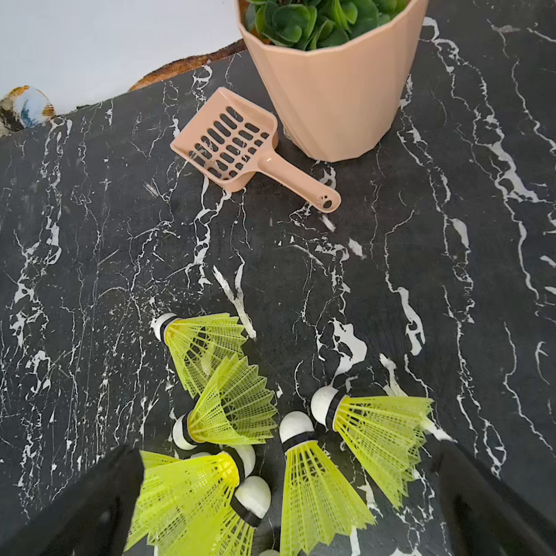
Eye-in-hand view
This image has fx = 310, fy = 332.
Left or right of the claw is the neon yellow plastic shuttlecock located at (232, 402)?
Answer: left
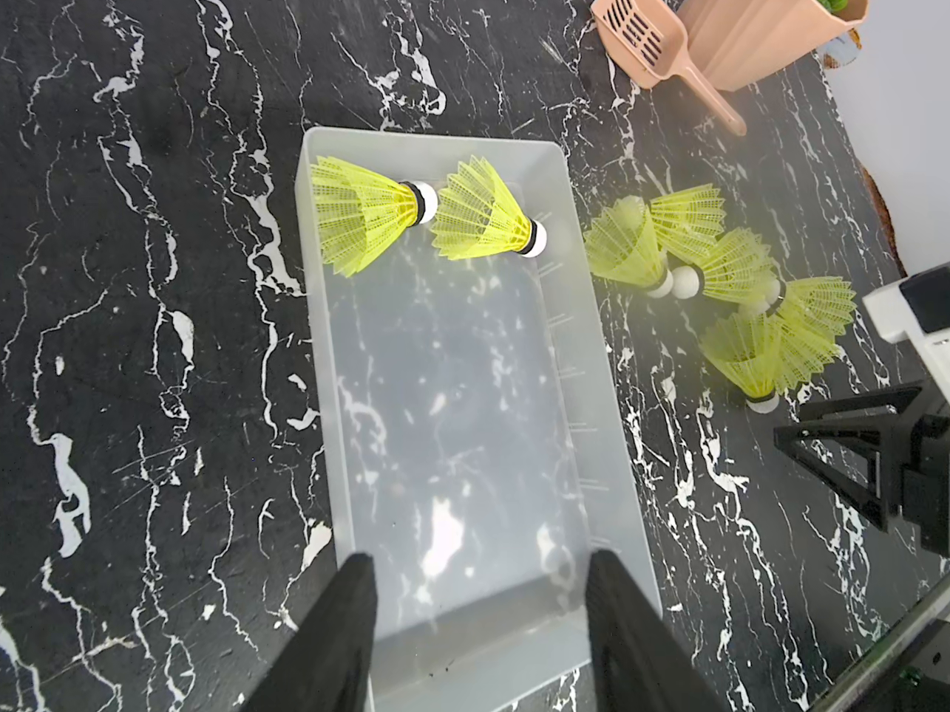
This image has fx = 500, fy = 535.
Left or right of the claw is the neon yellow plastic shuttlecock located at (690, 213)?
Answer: right
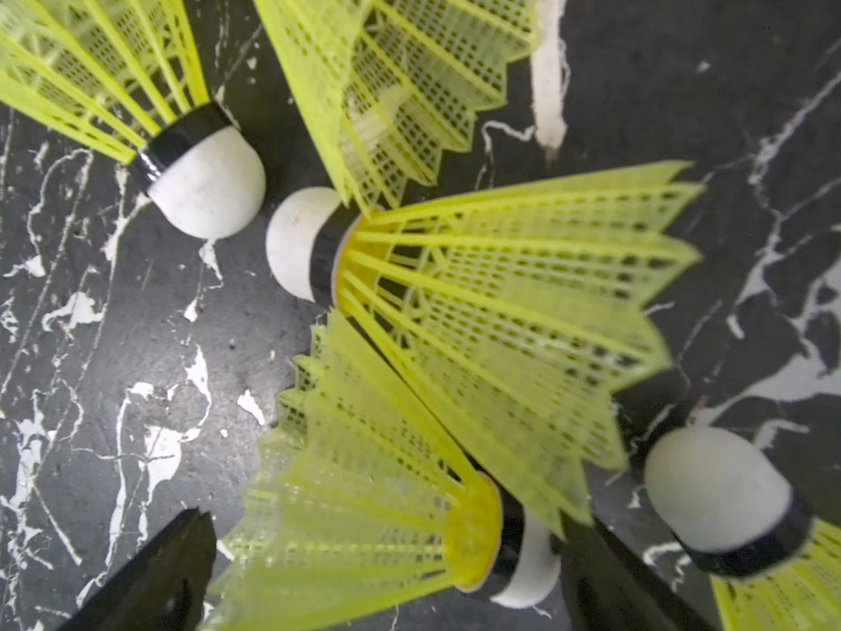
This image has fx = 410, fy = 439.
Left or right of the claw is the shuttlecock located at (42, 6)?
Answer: left
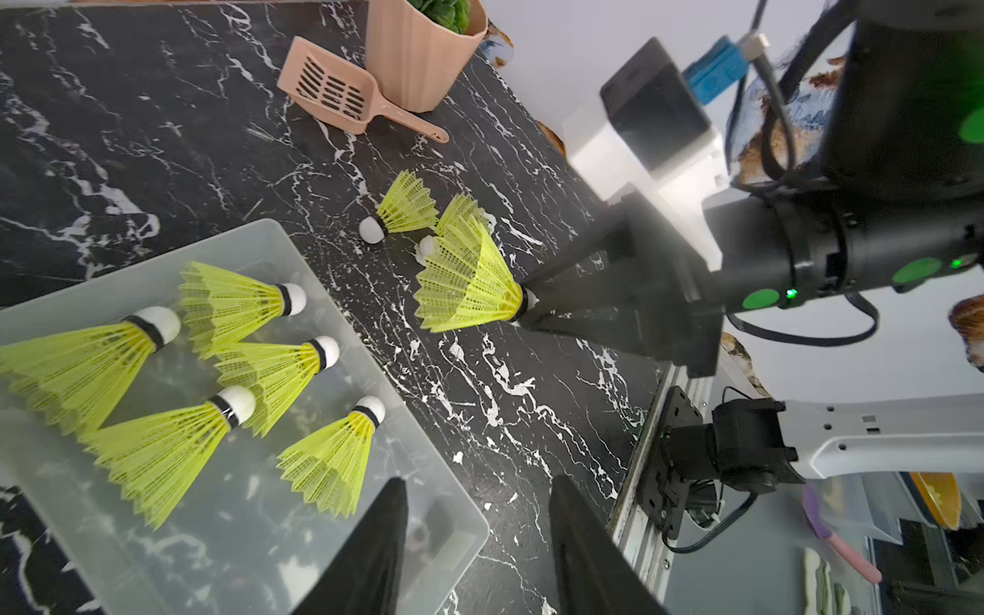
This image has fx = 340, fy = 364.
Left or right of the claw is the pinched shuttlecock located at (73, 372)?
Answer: left
